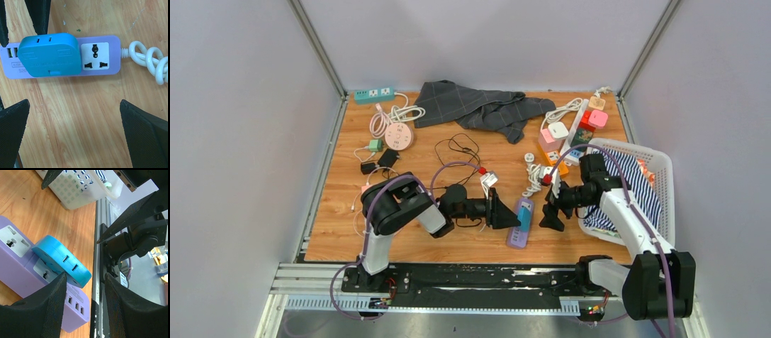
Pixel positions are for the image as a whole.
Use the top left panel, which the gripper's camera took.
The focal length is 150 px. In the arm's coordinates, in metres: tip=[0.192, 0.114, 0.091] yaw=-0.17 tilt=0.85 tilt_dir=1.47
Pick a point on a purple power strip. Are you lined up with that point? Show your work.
Purple power strip: pixel (101, 71)
Going straight down, the gripper lands at: (80, 95)
Offset right in the image ≈ 0.029 m
Offset up in the image ≈ 0.033 m
Image right, in the arm's axes = (cos(yaw), sin(yaw)) = (cos(-0.17), sin(-0.17)) = (0.986, -0.169)
Image up, in the arm's axes = (-sin(yaw), cos(yaw)) = (0.169, 0.986)
Move = offset right × image right + offset up × image up = 0.029 × (0.986, -0.169) + 0.033 × (0.169, 0.986) = (0.034, 0.028) m
Goal = tip + move = (0.192, 0.114) + (0.034, 0.028) = (0.226, 0.142) m
Distance to move = √(0.034² + 0.028²) = 0.044 m
Lined up (within 0.02 m)? 0.044 ≥ 0.02, so no
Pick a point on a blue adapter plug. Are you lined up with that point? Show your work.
Blue adapter plug: pixel (49, 54)
Going straight down, the gripper lands at: (80, 95)
Offset right in the image ≈ -0.026 m
Offset up in the image ≈ 0.048 m
Image right, in the arm's axes = (cos(yaw), sin(yaw)) = (cos(-0.17), sin(-0.17)) = (0.986, -0.169)
Image up, in the arm's axes = (-sin(yaw), cos(yaw)) = (0.169, 0.986)
Move = offset right × image right + offset up × image up = -0.026 × (0.986, -0.169) + 0.048 × (0.169, 0.986) = (-0.018, 0.052) m
Goal = tip + move = (0.192, 0.114) + (-0.018, 0.052) = (0.174, 0.166) m
Distance to move = √((-0.018)² + 0.052²) = 0.055 m
Lined up (within 0.02 m)? 0.055 ≥ 0.02, so no
